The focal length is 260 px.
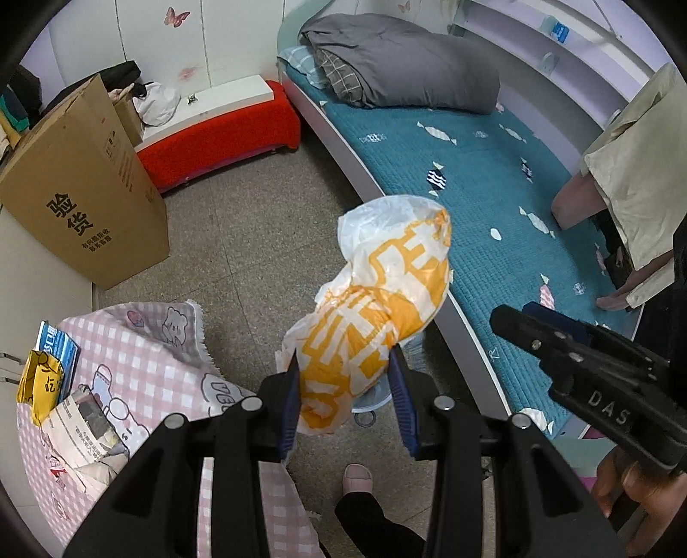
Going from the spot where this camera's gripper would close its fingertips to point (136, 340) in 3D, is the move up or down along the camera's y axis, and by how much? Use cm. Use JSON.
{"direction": "down", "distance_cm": 2.3}

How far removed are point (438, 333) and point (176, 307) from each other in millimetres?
901

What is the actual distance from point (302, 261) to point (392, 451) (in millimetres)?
813

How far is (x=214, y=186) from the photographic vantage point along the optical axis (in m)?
1.161

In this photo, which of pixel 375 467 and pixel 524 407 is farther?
pixel 375 467

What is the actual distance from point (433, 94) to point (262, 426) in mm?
1198

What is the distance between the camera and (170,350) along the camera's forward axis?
0.233m

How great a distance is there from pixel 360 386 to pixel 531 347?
0.086m

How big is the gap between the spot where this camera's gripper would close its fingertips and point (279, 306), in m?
0.880

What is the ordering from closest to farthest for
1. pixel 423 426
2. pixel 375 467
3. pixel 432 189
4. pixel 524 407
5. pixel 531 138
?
pixel 423 426, pixel 524 407, pixel 432 189, pixel 375 467, pixel 531 138

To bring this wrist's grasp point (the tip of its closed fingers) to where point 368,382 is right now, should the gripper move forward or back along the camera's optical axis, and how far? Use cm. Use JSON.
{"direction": "back", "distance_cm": 2.3}

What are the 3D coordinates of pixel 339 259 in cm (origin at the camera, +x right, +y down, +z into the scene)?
(-2.6, -11.0, 107.5)

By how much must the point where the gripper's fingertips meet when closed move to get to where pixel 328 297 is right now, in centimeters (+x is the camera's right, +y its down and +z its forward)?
(-0.8, -3.0, -1.0)

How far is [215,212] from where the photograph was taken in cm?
110.5

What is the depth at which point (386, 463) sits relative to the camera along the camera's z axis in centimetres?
79.0

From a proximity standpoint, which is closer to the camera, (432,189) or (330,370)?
(330,370)

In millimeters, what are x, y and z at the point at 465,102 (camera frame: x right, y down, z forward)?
(548, -842, 898)

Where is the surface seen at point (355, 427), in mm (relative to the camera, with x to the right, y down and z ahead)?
(35, 491, 833)

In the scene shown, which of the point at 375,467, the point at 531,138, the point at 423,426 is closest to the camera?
the point at 423,426

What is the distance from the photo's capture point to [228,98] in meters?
0.894

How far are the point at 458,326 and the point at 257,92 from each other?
1.243 meters

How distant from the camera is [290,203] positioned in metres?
1.160

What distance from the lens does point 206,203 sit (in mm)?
1117

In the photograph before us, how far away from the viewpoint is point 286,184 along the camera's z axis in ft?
3.951

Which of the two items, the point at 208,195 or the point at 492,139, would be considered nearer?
the point at 492,139

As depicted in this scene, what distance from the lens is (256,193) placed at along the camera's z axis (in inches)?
45.84

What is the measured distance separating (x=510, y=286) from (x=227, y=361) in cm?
95.0
